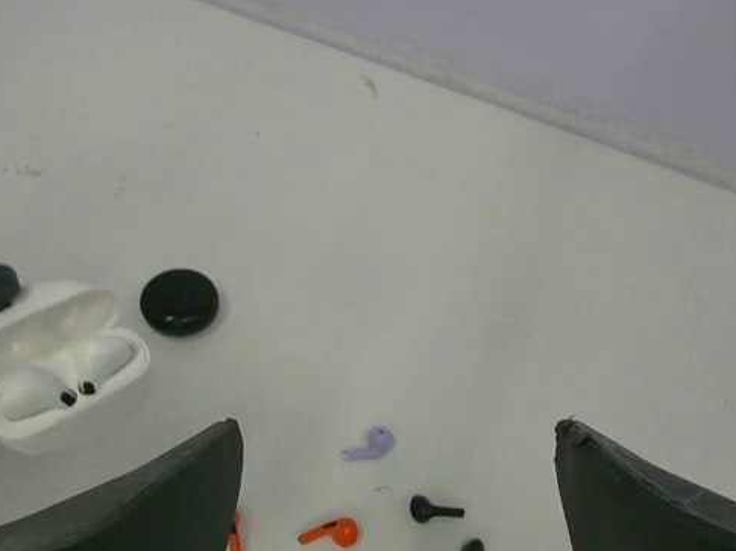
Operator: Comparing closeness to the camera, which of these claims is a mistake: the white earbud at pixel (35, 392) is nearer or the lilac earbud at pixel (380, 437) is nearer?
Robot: The lilac earbud is nearer
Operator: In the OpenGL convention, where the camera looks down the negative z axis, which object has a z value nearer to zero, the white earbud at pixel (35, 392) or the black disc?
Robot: The white earbud
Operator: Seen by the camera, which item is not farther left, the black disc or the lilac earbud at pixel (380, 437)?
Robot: The lilac earbud
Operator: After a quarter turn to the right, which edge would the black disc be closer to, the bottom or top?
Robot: Top
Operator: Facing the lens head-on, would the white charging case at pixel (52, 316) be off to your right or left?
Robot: Right
